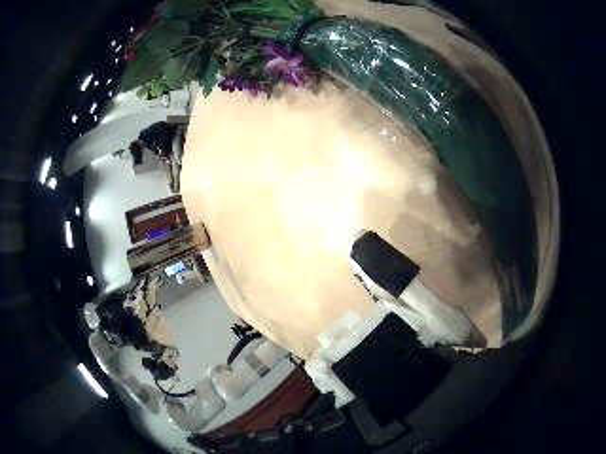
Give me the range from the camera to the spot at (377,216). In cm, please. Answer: 10.7 cm.
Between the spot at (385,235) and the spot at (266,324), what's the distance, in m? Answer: 0.424 m.
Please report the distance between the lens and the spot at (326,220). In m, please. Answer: 0.139 m.
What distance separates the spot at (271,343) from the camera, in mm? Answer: 444 mm.
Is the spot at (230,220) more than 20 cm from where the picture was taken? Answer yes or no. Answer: Yes.
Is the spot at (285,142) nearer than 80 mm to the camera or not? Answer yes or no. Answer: No.
